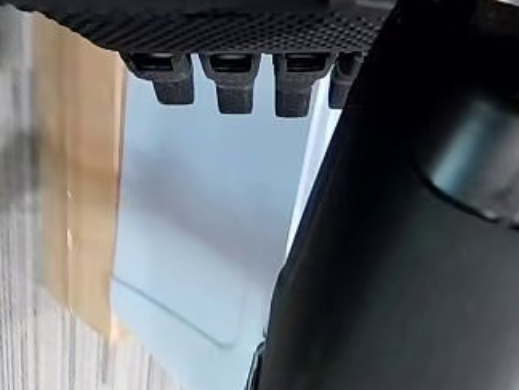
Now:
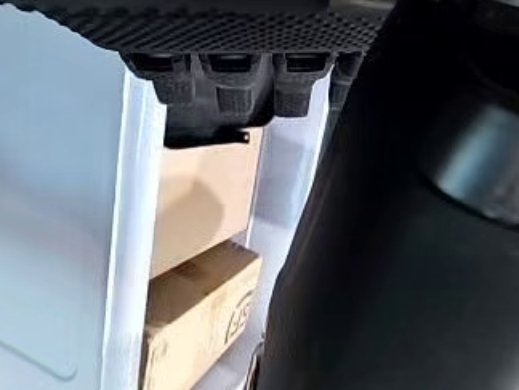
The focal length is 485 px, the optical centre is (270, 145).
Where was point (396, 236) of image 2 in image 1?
on the gripper
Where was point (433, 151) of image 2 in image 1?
on the gripper
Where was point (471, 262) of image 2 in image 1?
on the gripper
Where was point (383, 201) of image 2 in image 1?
on the gripper
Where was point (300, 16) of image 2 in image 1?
on the gripper
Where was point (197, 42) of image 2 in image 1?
on the gripper
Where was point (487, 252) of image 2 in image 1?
on the gripper
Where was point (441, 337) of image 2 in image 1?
on the gripper
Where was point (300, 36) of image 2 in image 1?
on the gripper
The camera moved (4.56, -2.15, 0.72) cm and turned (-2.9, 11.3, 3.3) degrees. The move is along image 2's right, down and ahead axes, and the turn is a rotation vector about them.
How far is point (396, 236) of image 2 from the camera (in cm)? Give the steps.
Match in image 1: it moves with the camera, so can't triangulate
Depth by eye ≈ 6.9 cm
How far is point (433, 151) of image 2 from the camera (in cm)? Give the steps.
Match in image 1: it moves with the camera, so can't triangulate
Depth by eye ≈ 6.2 cm
